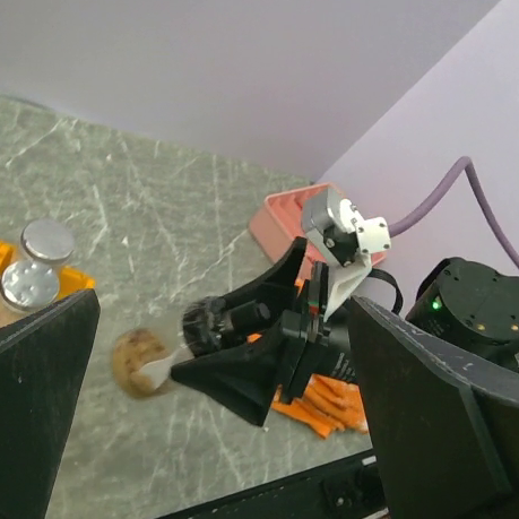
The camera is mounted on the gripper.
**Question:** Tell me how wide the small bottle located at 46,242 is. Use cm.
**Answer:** Just about 5.7 cm.

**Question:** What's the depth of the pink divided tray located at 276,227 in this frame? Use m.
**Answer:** The pink divided tray located at 276,227 sits about 0.913 m away.

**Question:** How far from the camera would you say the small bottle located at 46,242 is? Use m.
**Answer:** It's 0.492 m away.

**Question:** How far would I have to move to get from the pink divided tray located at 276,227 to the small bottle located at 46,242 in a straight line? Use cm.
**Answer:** The distance is about 51.2 cm.

